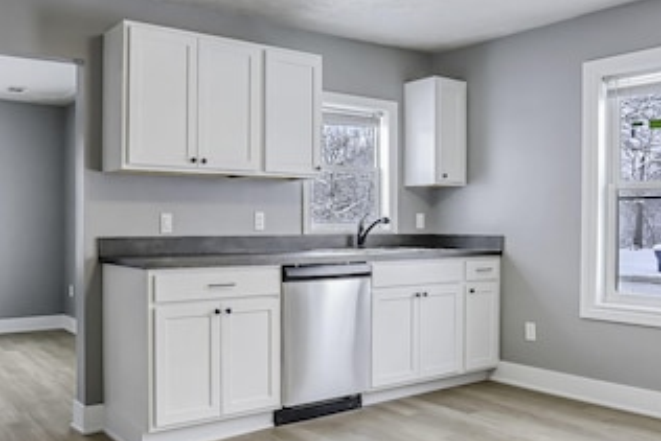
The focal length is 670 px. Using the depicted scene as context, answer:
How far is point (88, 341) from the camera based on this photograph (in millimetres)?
3714

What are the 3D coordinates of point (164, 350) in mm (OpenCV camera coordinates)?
(-839, 650, 3286)

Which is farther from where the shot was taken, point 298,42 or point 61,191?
point 61,191

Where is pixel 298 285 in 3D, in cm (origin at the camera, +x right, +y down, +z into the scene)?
(-19, 37, 381)

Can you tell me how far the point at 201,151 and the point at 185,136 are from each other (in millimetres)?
134

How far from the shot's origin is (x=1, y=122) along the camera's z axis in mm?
6791

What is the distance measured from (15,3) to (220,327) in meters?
2.06

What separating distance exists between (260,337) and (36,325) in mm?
4392

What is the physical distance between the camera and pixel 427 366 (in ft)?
14.9

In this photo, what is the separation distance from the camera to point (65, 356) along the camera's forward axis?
5680mm

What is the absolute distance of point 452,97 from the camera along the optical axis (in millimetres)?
5194

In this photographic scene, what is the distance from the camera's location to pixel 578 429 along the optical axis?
3.88 m

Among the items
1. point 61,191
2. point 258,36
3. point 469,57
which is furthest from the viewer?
point 61,191

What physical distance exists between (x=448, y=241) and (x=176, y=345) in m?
2.71

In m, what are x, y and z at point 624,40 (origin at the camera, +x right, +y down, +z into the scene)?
(1.79, -1.11, 4.34)

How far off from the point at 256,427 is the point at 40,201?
179 inches

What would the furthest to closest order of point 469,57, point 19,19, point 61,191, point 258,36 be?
point 61,191
point 469,57
point 258,36
point 19,19

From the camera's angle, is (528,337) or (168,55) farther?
(528,337)

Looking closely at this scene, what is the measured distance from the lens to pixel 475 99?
17.1ft

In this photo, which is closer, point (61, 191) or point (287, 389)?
point (287, 389)

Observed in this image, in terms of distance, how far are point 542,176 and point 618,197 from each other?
50 cm

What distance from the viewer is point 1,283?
22.3ft

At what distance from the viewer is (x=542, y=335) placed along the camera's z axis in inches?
188
